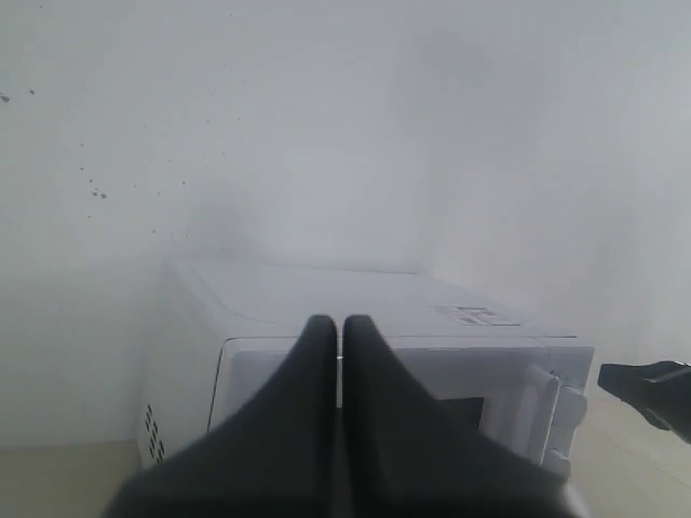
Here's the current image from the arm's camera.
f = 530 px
(1) How do the spot at x=178, y=169 and the spot at x=175, y=441 compare, which is closer to the camera?
Solution: The spot at x=175, y=441
(2) Check whether the distance from the camera to the spot at x=518, y=169 is below 2 m. Yes or no?
Solution: Yes
(3) Work out how much farther the spot at x=582, y=250 lies from the camera than the spot at x=517, y=71 does. No need to be exact.
Solution: 0.15 m
(4) If I'm looking through this camera, how far away is the spot at x=228, y=37? No need to be exact.
Solution: 0.65 m
(5) How far is the spot at x=30, y=471 from me, looking through this camera? No need to be exact.
Solution: 0.62 m
(6) How long would a straight line from the spot at x=228, y=37 to the spot at x=30, y=471 be? No need to be exact.
Solution: 0.56 m
(7) Distance, the spot at x=178, y=169 to the spot at x=518, y=169? No need to be exact.
Solution: 0.56 m
